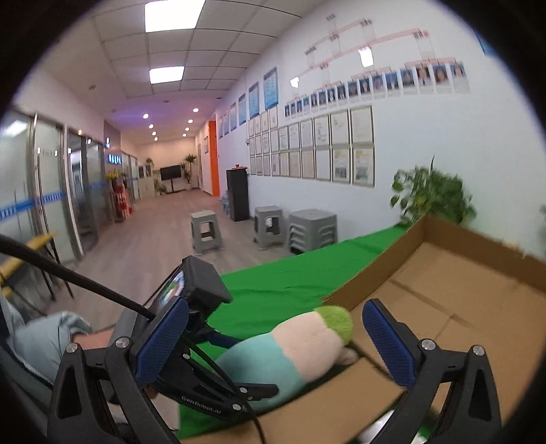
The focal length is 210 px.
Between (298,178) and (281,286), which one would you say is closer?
(281,286)

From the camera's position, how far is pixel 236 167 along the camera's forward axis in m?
3.449

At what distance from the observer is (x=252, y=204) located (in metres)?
3.605

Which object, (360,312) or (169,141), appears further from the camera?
(169,141)

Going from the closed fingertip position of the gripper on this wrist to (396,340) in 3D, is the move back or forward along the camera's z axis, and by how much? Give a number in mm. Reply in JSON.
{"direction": "back", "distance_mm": 61}

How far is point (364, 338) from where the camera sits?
24.7 cm

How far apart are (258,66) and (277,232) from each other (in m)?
2.662

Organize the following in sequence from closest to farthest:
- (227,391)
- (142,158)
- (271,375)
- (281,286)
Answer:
(227,391) → (271,375) → (281,286) → (142,158)

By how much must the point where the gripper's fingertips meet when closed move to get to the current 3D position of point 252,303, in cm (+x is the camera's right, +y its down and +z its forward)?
(-5.1, 11.8, 33.1)

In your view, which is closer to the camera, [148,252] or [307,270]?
[307,270]

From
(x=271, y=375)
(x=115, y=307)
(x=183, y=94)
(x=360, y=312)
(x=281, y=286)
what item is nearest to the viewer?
(x=271, y=375)

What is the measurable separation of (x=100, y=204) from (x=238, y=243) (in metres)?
3.292

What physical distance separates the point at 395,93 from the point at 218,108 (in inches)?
189.62

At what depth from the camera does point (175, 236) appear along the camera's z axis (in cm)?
288.4

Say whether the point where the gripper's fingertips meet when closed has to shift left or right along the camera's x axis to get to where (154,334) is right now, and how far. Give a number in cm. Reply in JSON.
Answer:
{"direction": "left", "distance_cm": 5.1}

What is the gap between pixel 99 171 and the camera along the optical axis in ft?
10.416

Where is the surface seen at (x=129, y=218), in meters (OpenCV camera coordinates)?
(-3.513, -0.447, 4.219)

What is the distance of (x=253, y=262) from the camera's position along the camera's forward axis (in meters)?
2.169

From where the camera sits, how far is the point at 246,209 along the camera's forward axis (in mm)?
3619

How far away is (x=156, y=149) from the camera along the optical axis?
513.9 centimetres

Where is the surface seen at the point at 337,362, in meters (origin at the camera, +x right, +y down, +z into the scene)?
(0.081, 0.158, 0.221)

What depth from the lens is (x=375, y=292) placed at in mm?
381

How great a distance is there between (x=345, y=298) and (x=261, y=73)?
3.393 m

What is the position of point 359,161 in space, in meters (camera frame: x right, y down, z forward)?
(0.698, -0.610, 1.533)

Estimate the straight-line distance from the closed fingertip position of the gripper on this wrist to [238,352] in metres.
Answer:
0.124

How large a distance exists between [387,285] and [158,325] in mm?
425

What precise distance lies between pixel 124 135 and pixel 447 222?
6.940 meters
